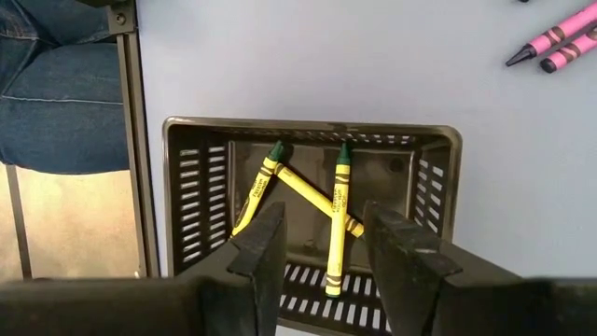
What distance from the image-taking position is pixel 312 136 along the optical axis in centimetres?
17.8

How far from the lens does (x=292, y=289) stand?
193mm

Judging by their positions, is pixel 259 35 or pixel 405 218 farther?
pixel 259 35

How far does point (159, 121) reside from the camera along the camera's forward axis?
24.4cm

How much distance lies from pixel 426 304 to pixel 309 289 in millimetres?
135

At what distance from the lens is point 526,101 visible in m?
0.163

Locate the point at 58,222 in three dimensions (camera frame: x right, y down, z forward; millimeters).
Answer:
(-1058, 249, 1341)

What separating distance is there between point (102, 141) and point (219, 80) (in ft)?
1.105

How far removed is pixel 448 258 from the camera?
0.220ft

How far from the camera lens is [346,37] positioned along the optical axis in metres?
0.189

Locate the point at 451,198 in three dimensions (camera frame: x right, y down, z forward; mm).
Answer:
(68, 14, 134)

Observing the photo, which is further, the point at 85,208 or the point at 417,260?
the point at 85,208

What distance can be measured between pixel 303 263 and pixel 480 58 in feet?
0.549

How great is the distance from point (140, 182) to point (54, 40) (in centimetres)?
38.3

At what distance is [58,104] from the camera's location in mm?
439

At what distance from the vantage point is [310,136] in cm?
17.9

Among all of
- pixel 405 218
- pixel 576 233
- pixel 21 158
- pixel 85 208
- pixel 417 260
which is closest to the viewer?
pixel 417 260
